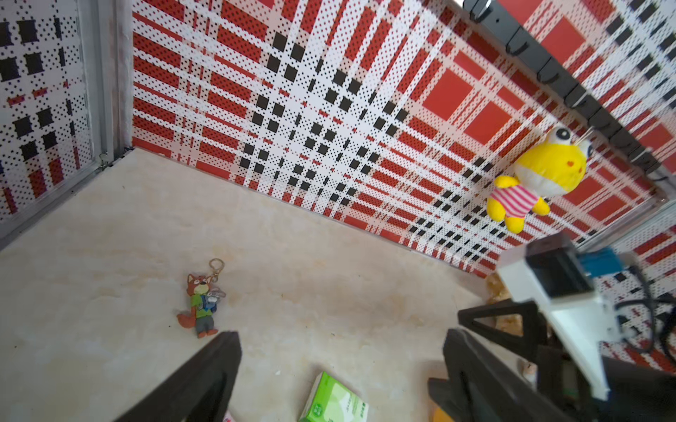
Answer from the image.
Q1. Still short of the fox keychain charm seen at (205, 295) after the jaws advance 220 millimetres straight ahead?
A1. no

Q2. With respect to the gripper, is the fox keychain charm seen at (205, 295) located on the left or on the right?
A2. left

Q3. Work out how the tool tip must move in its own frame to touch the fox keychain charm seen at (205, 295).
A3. left 180 millimetres, down 150 millimetres, forward 169 millimetres

